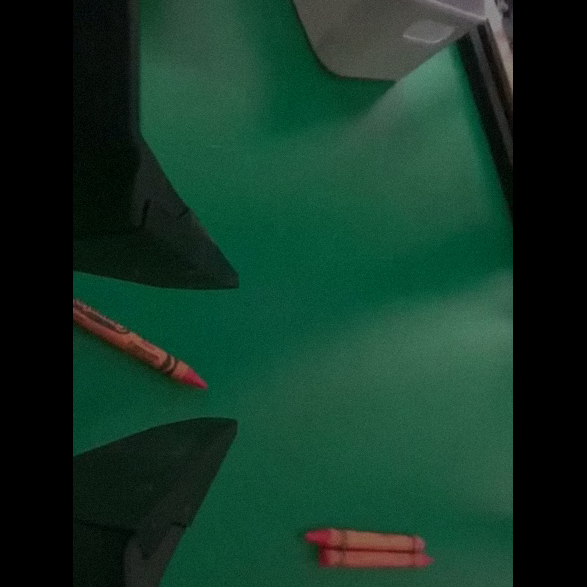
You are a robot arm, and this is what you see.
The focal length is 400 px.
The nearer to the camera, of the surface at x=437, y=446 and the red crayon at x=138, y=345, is the red crayon at x=138, y=345.
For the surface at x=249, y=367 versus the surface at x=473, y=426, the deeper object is the surface at x=473, y=426.
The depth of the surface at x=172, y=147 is 22 cm.
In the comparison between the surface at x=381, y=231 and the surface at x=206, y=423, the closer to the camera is the surface at x=206, y=423.
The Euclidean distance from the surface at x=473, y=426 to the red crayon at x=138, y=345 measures 27 cm.
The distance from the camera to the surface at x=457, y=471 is 29 cm.
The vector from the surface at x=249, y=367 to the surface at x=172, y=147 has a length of 13 cm.
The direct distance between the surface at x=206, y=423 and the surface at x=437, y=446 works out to 24 cm.
